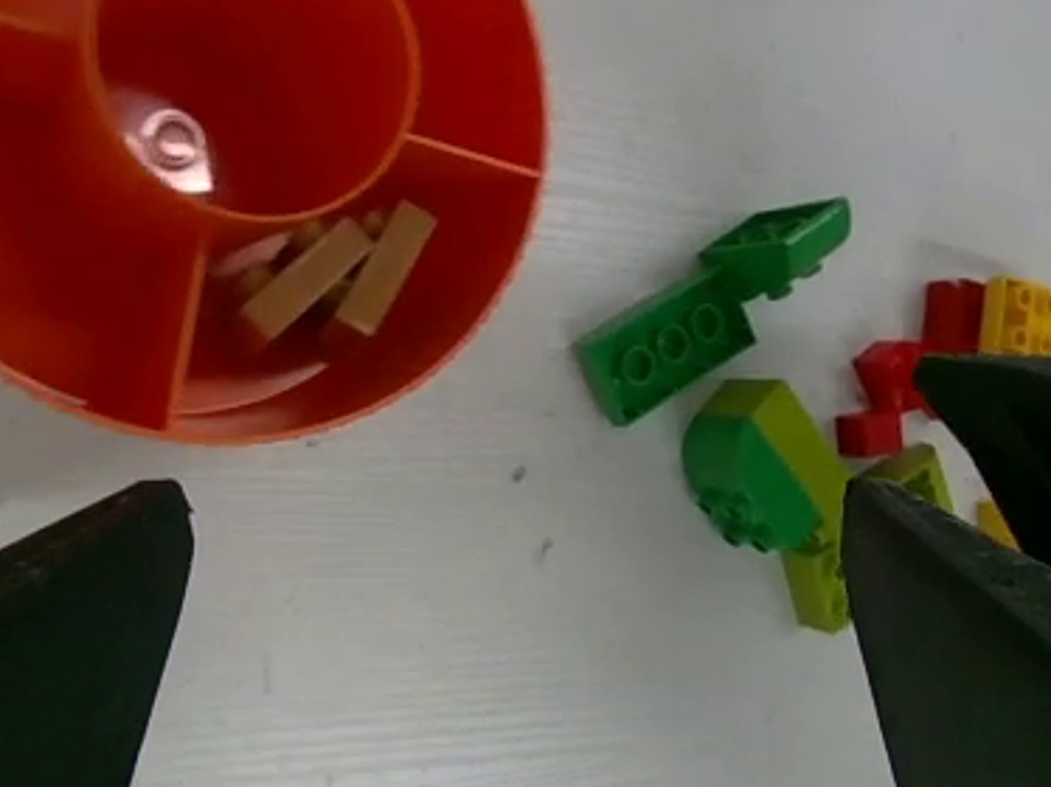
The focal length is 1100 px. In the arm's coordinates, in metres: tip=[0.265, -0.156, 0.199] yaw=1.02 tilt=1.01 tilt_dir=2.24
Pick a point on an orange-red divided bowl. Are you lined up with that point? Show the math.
Orange-red divided bowl: at (9, 175)
Where the gripper would land if lowered straight down: (214, 461)
Gap right in the image ~ -0.056 m
Gap up in the image ~ 0.074 m
Image right, in the arm's axes = (cos(yaw), sin(yaw)) = (cos(1.02), sin(1.02)) = (0.523, 0.852)
Image up, in the arm's axes = (-sin(yaw), cos(yaw)) = (-0.852, 0.523)
Move = gap right * image right + gap up * image up = -0.056 * (0.523, 0.852) + 0.074 * (-0.852, 0.523) = (-0.092, -0.009) m
Target = tip + move = (0.265, -0.156) + (-0.092, -0.009) = (0.173, -0.165) m
Length of the move = sqrt((-0.092)**2 + (-0.009)**2) = 0.092 m
Lined up (within 0.02 m)? 0.092 >= 0.02, so no
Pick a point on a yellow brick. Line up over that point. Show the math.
Yellow brick: at (1041, 319)
Where the gripper would land if lowered straight down: (214, 461)
Gap right in the image ~ 0.308 m
Gap up in the image ~ 0.051 m
Image right, in the arm's axes = (cos(yaw), sin(yaw)) = (cos(1.02), sin(1.02)) = (0.523, 0.852)
Image up, in the arm's axes = (-sin(yaw), cos(yaw)) = (-0.852, 0.523)
Move = gap right * image right + gap up * image up = 0.308 * (0.523, 0.852) + 0.051 * (-0.852, 0.523) = (0.118, 0.289) m
Target = tip + move = (0.265, -0.156) + (0.118, 0.289) = (0.383, 0.133) m
Length of the move = sqrt(0.118**2 + 0.289**2) = 0.312 m
Lined up before the move (within 0.02 m)? 0.312 >= 0.02, so no
